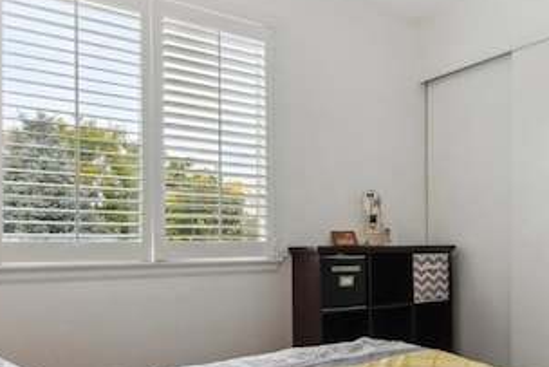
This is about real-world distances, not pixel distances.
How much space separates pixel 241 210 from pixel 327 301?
26.6 inches

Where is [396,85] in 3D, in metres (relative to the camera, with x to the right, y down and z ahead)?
(0.83, -0.64, 3.61)

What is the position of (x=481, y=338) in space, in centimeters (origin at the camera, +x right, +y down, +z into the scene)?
(127, 95, 311)

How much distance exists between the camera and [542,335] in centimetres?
266

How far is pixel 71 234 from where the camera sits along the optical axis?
2608mm

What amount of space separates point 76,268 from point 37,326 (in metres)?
0.29

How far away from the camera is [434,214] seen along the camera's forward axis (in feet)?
11.7

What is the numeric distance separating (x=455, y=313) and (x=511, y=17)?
182 centimetres

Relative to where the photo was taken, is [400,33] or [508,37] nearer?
[508,37]

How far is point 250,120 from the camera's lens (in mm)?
3101

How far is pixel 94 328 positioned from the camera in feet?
8.60

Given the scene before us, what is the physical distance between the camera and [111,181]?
271 centimetres

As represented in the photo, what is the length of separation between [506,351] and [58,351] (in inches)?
91.6

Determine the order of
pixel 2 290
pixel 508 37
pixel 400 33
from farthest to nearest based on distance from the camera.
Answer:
1. pixel 400 33
2. pixel 508 37
3. pixel 2 290

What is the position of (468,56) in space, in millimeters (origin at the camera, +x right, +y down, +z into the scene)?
(1199, -775, 3272)

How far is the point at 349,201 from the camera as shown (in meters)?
3.34

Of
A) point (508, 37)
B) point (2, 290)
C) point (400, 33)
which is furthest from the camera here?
point (400, 33)

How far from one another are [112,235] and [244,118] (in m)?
0.92

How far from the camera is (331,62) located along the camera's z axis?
3.38m

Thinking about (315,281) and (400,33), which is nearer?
(315,281)

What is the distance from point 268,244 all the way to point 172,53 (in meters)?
1.09

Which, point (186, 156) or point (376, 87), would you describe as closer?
point (186, 156)

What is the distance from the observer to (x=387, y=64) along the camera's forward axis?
359cm
